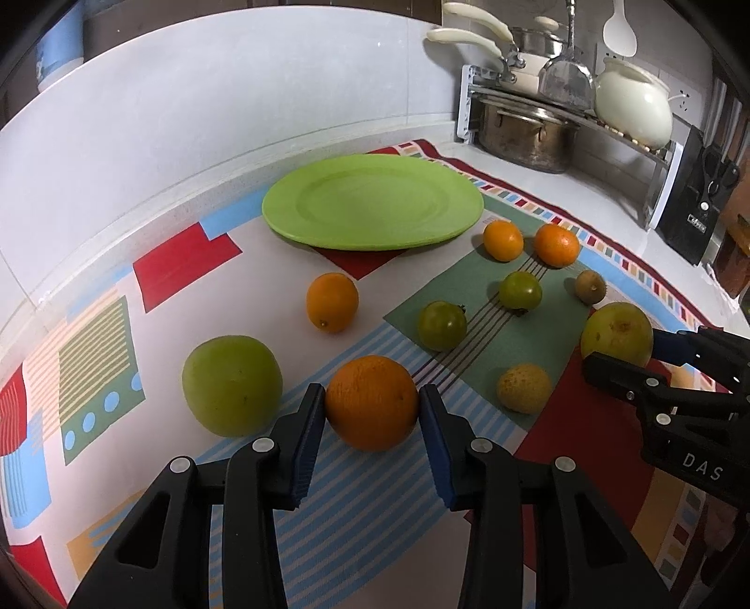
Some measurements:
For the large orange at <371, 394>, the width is 0.036 metres.
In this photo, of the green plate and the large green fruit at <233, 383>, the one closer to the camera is the large green fruit.
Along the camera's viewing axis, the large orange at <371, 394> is 0.101 metres out.
